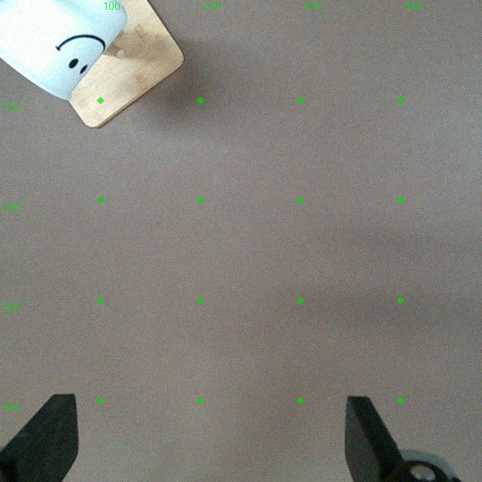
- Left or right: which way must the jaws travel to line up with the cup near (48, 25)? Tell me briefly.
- Should be left.
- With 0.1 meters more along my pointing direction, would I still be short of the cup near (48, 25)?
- yes
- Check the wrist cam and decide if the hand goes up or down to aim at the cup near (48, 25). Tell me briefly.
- The answer is up.
